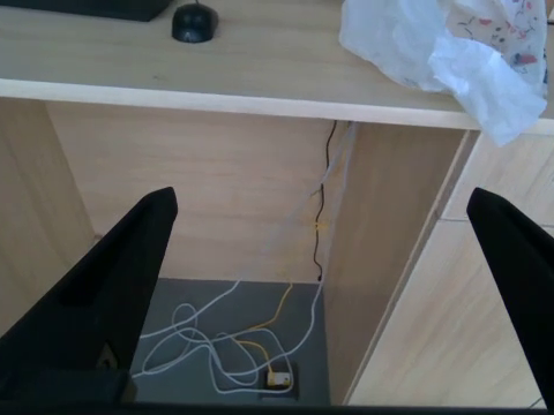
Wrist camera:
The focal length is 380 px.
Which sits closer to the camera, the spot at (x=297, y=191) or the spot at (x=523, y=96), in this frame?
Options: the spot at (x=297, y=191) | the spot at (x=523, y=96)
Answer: the spot at (x=523, y=96)
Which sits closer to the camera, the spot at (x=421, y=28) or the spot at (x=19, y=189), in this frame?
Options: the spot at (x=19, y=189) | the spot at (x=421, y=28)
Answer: the spot at (x=421, y=28)
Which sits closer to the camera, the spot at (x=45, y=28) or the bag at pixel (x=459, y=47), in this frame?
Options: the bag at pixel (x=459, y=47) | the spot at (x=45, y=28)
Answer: the bag at pixel (x=459, y=47)
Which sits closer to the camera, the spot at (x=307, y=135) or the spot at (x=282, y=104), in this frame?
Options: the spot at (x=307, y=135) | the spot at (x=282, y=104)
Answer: the spot at (x=282, y=104)
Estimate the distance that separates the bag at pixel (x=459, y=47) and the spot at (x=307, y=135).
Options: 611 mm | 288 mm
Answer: 611 mm
